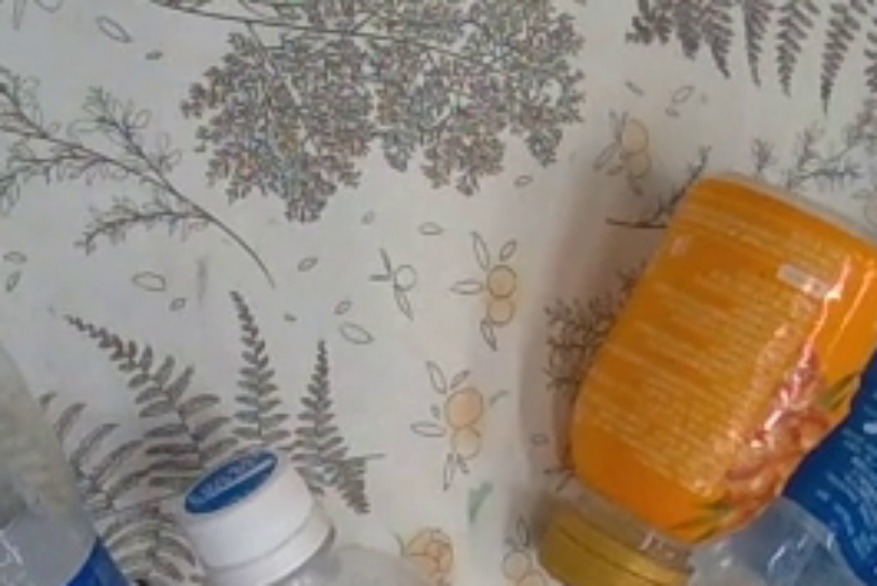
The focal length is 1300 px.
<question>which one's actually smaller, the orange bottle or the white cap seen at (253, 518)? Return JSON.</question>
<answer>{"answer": "white cap"}</answer>
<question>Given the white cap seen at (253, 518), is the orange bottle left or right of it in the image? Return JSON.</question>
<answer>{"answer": "right"}</answer>
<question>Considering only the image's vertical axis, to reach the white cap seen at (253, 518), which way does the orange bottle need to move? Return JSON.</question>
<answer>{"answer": "down"}</answer>
